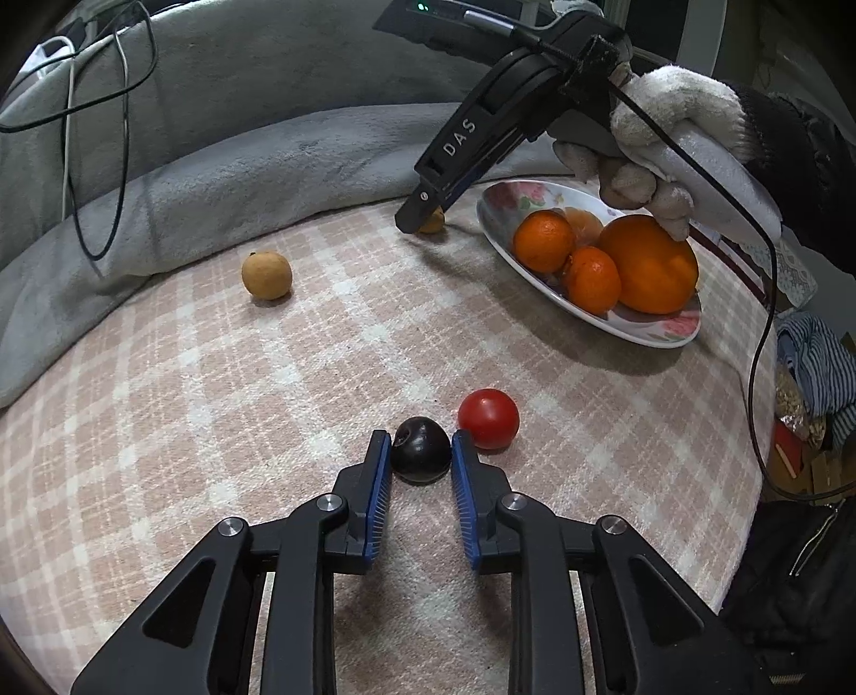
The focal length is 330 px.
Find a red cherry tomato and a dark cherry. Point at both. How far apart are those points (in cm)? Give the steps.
Red cherry tomato: at (488, 414), depth ≈ 12.2 cm
Dark cherry: at (420, 457), depth ≈ 11.6 cm
Gap across the image ≈ 3.0 cm
Depth gap = 12.2 - 11.6 = 0.6 cm
Distance = sqrt(gap across the image^2 + depth gap^2) = sqrt(3.0^2 + 0.6^2) = 3.1 cm
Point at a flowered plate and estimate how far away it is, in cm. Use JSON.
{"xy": [503, 206], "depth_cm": 21.7}
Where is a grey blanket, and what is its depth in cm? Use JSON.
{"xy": [206, 189], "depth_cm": 16.0}
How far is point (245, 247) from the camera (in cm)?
19.9
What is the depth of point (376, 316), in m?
0.172
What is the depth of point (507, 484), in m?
0.091
